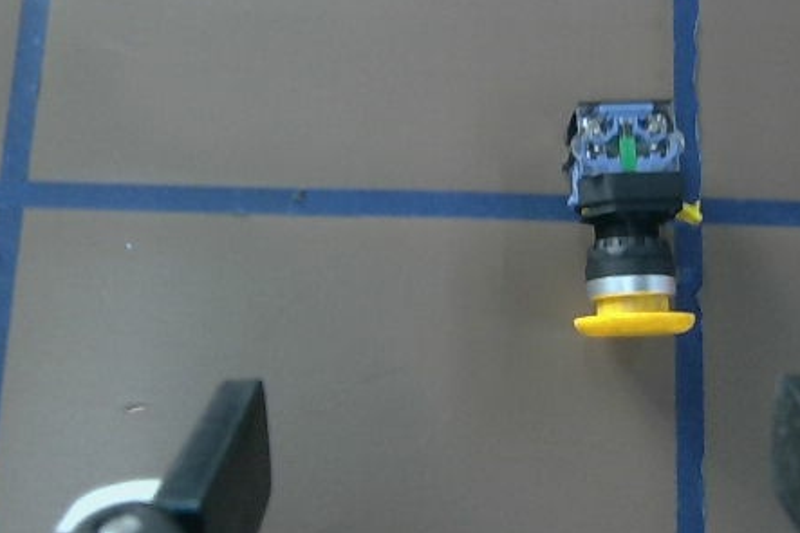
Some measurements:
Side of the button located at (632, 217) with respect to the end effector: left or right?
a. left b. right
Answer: b.
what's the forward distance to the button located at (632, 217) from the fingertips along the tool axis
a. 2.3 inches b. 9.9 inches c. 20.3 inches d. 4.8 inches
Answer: d.
